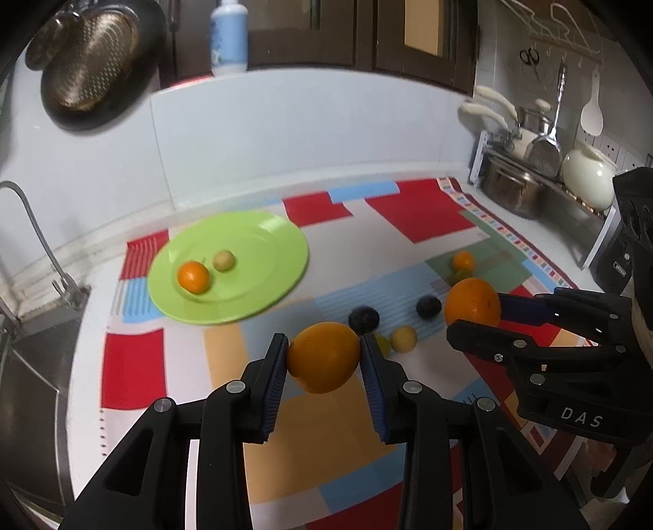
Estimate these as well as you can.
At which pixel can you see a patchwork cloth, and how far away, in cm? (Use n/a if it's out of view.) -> (130, 367), 19.3 centimeters
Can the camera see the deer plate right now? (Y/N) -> N
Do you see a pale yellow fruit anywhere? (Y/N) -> Y
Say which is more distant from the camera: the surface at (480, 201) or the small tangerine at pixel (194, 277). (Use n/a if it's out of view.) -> My answer is the surface at (480, 201).
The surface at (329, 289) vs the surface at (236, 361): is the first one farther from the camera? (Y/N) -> Y
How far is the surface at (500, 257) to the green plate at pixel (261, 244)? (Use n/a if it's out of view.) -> Estimated: 38.1 centimeters.
